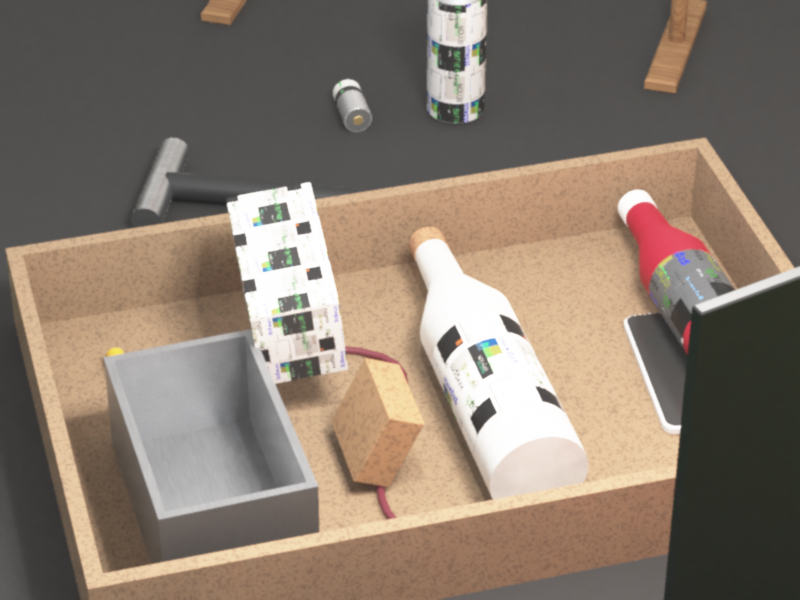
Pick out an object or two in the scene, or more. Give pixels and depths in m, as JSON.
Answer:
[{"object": "box", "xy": [288, 282], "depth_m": 1.763}, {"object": "bottle", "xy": [493, 379], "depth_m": 1.754}]

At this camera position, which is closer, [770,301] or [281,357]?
[770,301]

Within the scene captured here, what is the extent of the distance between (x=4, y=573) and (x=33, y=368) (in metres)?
0.166

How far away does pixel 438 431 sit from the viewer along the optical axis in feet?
5.970

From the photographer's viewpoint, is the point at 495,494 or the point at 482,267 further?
the point at 482,267

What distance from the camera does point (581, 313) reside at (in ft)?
6.355

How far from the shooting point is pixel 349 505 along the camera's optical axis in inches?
69.01

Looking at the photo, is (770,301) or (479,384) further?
(479,384)

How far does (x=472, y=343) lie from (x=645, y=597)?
0.242 meters

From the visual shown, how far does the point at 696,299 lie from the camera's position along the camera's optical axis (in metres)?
1.843

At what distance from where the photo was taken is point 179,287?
6.370ft

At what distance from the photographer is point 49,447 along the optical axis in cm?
174.5

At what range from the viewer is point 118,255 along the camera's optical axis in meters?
1.906

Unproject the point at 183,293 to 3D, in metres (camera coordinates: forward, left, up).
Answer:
(1.946, 0.179, 0.005)

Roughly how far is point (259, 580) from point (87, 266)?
392 mm

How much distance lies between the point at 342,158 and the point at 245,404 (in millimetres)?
376

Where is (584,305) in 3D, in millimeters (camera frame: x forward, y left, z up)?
(1945, -153, -5)

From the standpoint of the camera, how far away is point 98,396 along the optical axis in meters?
1.853
